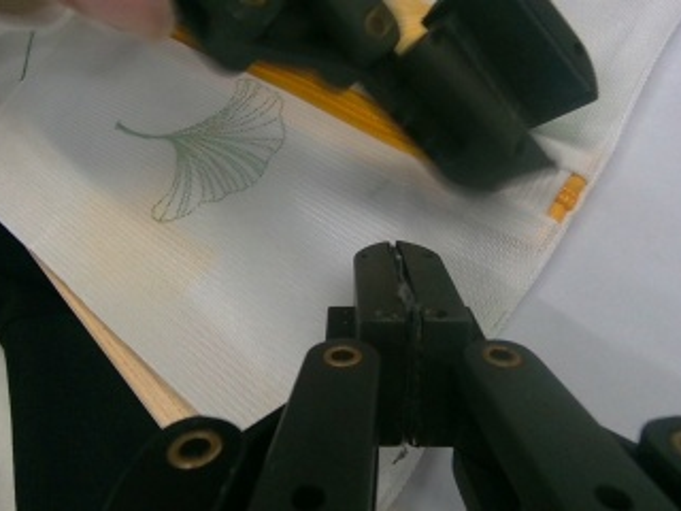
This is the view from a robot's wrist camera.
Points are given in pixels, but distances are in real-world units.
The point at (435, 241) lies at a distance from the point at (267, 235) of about 4.5 cm.
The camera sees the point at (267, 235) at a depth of 12.6 cm.
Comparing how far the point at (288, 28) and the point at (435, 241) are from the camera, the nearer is the point at (288, 28).
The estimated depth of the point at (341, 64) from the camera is 9.0 cm.
